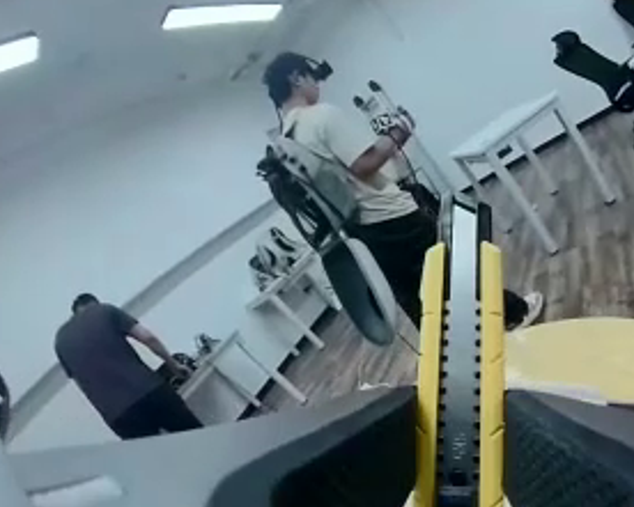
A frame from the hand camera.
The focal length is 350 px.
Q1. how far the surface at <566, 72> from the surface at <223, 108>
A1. 3.43 m

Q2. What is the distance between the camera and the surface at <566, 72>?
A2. 2.24 m

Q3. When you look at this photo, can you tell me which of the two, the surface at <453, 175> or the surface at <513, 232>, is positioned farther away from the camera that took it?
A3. The surface at <453, 175>

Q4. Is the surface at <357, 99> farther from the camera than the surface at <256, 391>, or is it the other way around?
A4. The surface at <357, 99>

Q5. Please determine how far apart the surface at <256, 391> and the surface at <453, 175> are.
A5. 2.88 m

